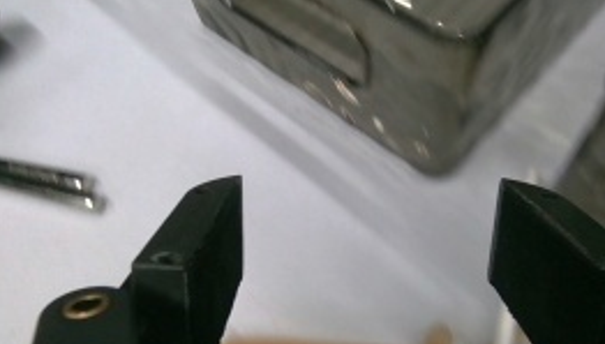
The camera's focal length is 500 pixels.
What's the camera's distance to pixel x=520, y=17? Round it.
14 centimeters
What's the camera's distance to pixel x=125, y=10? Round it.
27 centimeters
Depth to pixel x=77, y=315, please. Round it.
6 centimeters
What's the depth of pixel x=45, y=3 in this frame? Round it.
28 centimeters
